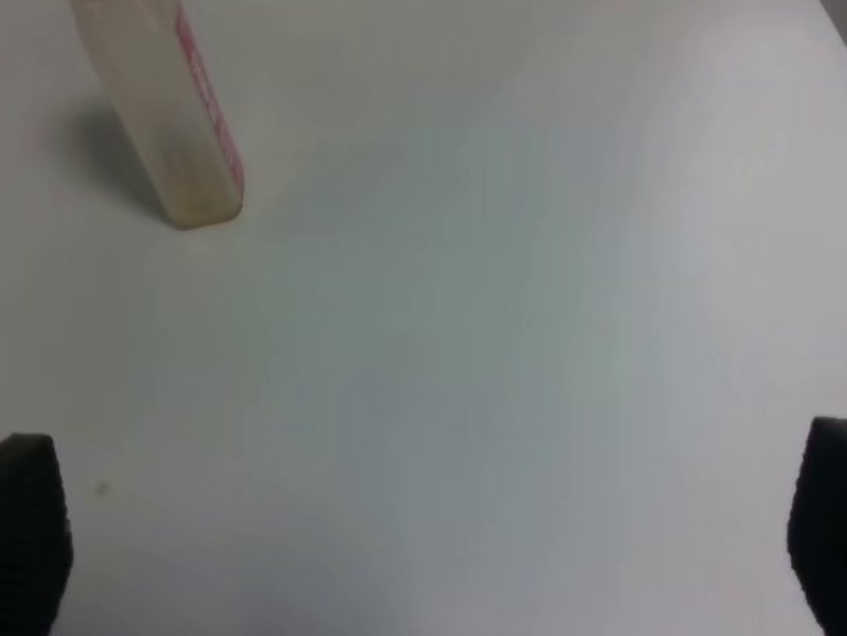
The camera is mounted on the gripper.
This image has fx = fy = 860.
Operator: Check whether the bottle at (137, 36) lies right of the TCP. Return a boolean.
Robot: false
Operator: To point my fingers straight at the bottle at (137, 36), up or down in my image?
Robot: up
Operator: What's the forward offset of the bottle at (137, 36) from the fingertips along the tool axis? Roughly is fine.
Robot: around 25 centimeters
